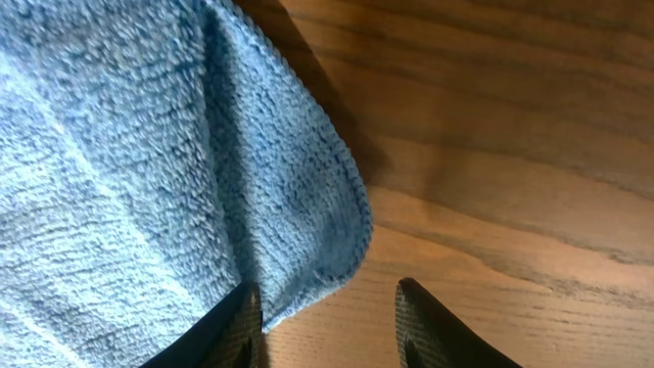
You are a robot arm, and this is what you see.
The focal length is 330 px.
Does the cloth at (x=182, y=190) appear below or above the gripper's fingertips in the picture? above
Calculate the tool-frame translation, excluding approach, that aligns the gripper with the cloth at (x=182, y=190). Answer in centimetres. left 4.3 cm; up 2.7 cm
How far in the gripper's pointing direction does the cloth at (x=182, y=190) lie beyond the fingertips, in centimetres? roughly 1.8 cm
